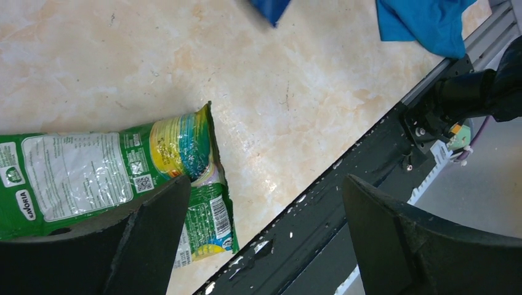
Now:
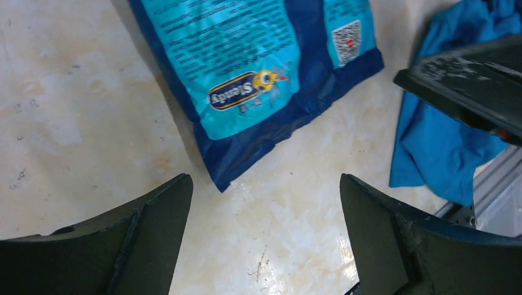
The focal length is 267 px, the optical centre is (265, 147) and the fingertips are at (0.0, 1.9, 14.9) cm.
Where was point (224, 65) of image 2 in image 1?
out of view
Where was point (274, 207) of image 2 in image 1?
[287, 51]
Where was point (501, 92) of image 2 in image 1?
out of view
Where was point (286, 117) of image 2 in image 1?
out of view
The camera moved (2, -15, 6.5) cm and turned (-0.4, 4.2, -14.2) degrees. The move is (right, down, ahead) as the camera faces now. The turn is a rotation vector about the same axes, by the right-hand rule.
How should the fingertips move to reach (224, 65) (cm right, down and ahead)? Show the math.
Same point in image 1: out of view, so can't triangulate
Depth ≈ 15.2 cm
Right of the camera = (x - centre x) * depth / focal length = (224 - 265) * 15.2 / 267 = -2.3 cm
Down from the camera = (y - centre y) * depth / focal length = (65 - 147) * 15.2 / 267 = -4.7 cm
Offset = (right, down, depth) - fingertips = (-2.3, -4.7, 15.2) - (0.0, 1.9, 14.9) = (-2.3, -6.6, 0.3) cm
Between the fingers? no
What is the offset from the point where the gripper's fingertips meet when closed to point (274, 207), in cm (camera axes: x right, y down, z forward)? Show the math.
Same point in image 1: (287, 51)
Lens distortion: small
Corrected for the turn = (287, 51) rotated by (0.4, -4.2, 14.2) degrees = (291, 55)
Disparity in y = 55 - 207 = -152 px
Pixels from centre = 55 - 147 = -92 px
Depth = (focal length * move down - pixels from centre * move ahead) / disparity = (267 * (-15) - (-92) * 6.5) / (-152) = (-4005 - (-598)) / (-152) = -3407 / (-152) = 22.4 cm
Right of the camera = (x - centre x) * depth / focal length = (274 - 265) * 22.4 / 267 = 0.8 cm
Down from the camera = (y - centre y) * depth / focal length = (207 - 147) * 22.4 / 267 = 5.0 cm
Offset = (right, down, depth) - fingertips = (0.8, 5.0, 22.4) - (0.0, 1.9, 14.9) = (0.8, 3.1, 7.5) cm
Between the fingers? no
